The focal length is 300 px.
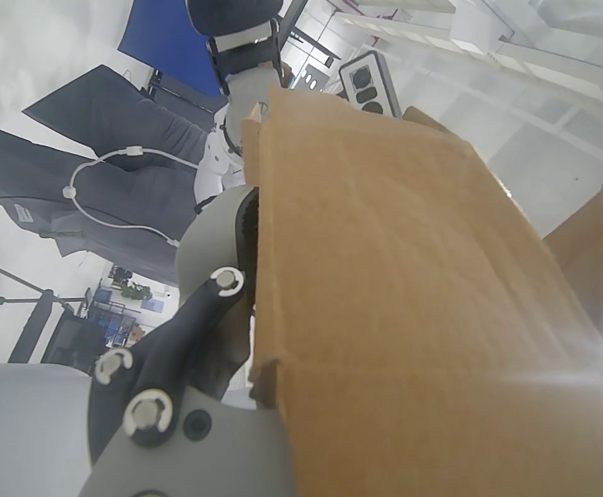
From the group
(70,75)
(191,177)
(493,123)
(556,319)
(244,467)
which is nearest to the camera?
(244,467)

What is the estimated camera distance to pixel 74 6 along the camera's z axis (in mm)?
237

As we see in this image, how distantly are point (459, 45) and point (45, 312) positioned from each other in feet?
23.202

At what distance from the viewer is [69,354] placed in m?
2.436

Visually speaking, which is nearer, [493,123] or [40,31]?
[40,31]

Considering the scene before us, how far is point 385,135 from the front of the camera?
0.358 feet

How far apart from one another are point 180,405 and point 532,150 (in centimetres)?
679.0

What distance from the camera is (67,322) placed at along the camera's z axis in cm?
243.8

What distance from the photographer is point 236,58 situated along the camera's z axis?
0.627ft

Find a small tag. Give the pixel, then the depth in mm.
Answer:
[23,213], 603 mm

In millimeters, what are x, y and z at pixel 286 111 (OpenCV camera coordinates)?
(-6, -52, 110)

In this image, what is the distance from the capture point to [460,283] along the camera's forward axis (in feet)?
0.259

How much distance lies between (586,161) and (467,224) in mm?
6444

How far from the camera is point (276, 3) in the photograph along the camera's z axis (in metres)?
0.166

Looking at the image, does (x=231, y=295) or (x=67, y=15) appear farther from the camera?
(x=67, y=15)

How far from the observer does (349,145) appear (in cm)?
10.4

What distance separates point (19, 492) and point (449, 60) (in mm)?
7755

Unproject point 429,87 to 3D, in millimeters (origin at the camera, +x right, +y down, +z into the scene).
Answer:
(2686, -3349, 6202)
